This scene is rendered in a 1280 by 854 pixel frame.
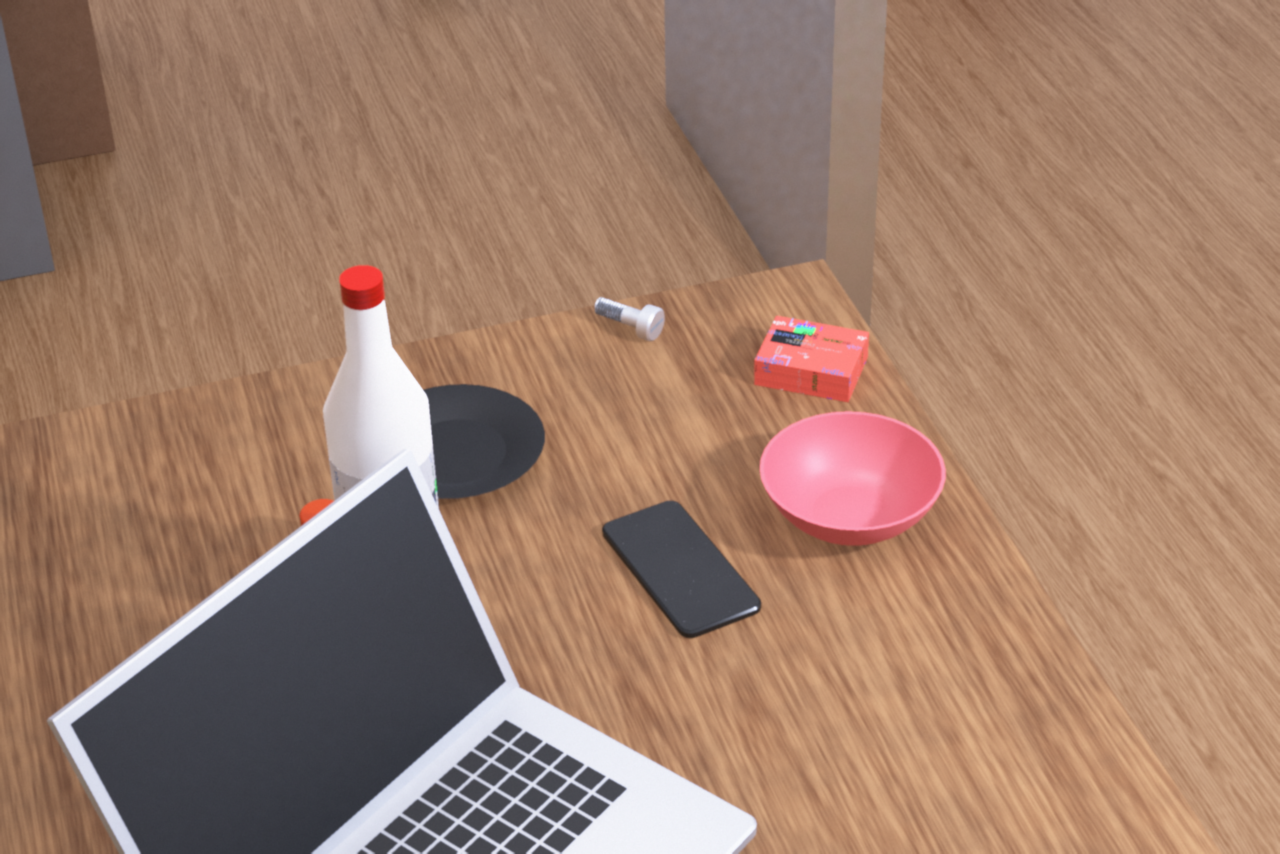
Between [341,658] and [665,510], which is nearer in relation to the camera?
[341,658]

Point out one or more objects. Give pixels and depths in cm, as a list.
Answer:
- bolt (633, 317): 206.7 cm
- box (811, 358): 200.3 cm

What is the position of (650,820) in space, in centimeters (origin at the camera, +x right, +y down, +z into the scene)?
(0.7, 27.1, 162.3)

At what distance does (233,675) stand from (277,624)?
47 millimetres

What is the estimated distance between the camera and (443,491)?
1899mm

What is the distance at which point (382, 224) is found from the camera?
139.18 inches

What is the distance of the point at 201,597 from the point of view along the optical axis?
1826 millimetres

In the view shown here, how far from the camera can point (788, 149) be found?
3.221m

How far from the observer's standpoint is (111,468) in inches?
76.78

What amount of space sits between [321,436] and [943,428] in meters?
1.334

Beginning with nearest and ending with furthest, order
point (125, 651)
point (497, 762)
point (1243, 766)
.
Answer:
point (497, 762) < point (125, 651) < point (1243, 766)

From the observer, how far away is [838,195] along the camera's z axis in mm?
3105

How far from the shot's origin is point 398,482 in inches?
64.89

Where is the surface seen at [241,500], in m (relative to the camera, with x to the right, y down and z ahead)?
(-0.324, 0.060, 1.915)

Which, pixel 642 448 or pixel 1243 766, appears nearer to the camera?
pixel 642 448

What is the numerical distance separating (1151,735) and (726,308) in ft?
2.942

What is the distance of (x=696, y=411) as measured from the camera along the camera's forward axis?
1994 mm

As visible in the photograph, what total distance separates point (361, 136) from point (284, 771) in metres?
2.269
